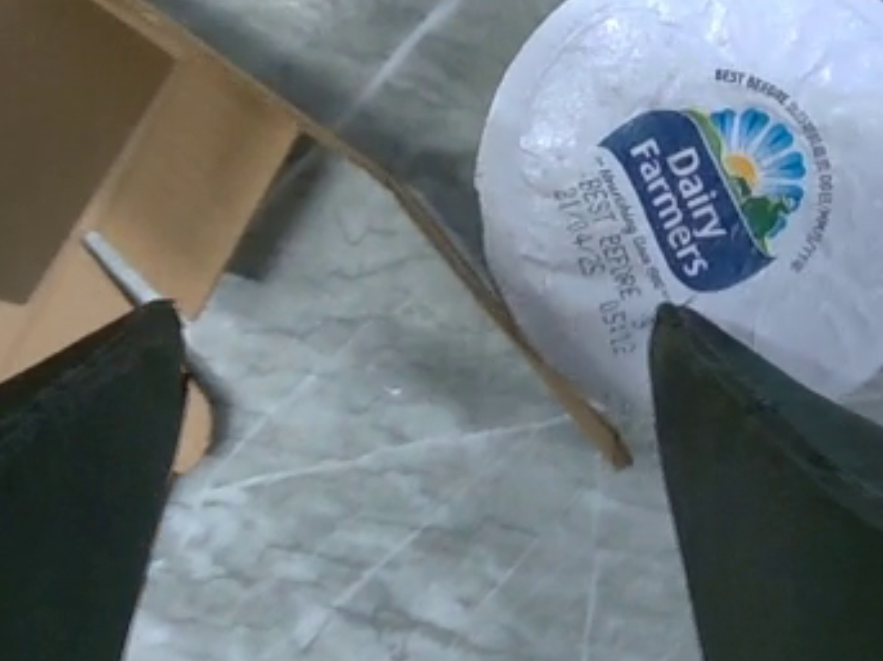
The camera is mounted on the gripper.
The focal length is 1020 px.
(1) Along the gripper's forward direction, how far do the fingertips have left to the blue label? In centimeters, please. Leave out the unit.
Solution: 2.0
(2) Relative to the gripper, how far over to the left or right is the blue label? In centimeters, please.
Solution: right by 4.6
